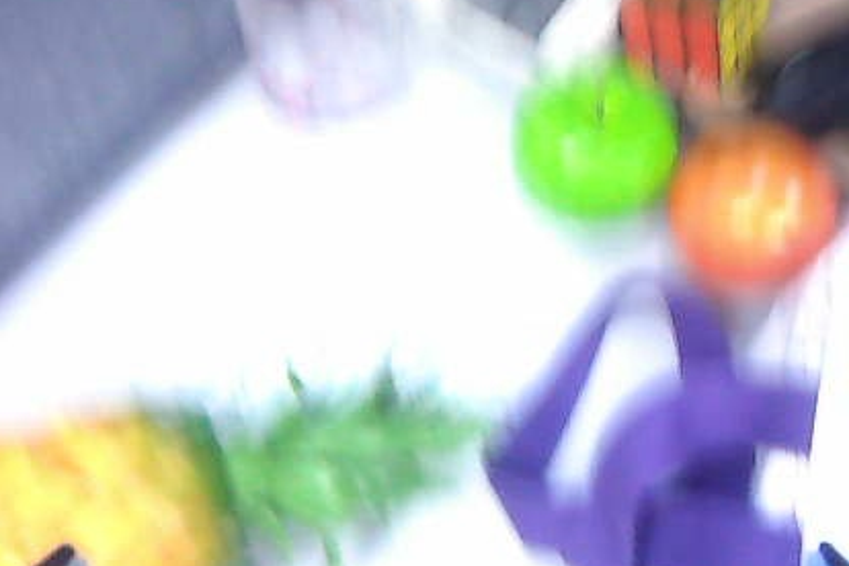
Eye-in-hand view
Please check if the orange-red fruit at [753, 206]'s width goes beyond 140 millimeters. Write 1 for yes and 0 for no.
0

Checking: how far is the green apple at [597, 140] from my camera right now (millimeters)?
415 millimeters

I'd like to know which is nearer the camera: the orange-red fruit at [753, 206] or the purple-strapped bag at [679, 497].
the purple-strapped bag

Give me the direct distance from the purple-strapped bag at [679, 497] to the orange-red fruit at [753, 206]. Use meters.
0.128 meters

